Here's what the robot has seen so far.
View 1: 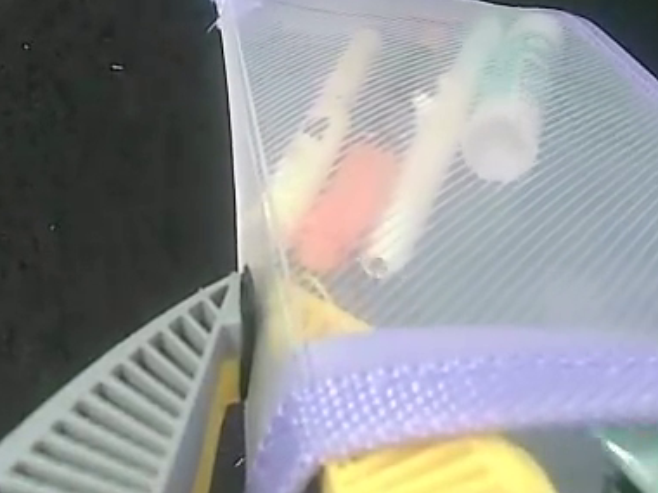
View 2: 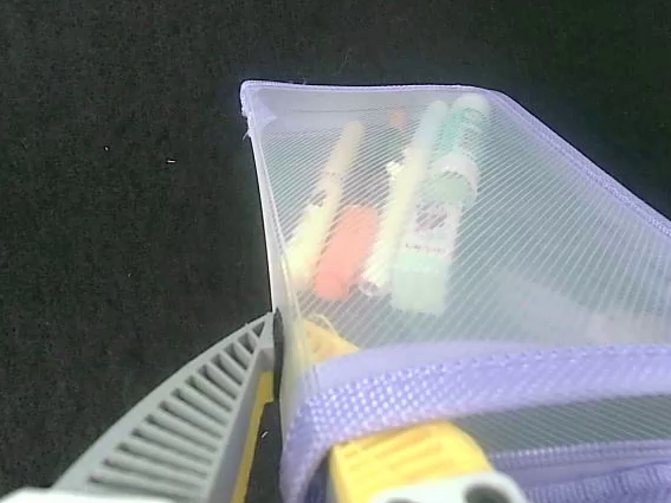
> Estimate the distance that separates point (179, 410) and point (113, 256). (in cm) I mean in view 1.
20.3 cm.
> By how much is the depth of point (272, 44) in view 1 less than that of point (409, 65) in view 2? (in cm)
5.4 cm.
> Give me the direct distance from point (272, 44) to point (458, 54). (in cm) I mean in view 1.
7.0 cm.
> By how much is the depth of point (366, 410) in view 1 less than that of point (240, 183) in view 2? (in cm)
20.4 cm.
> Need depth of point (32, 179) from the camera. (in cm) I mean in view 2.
28.6 cm.
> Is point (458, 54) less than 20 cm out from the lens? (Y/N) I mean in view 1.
N.
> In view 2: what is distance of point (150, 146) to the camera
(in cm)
29.8 cm.
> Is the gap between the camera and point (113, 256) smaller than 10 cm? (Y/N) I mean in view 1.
N.
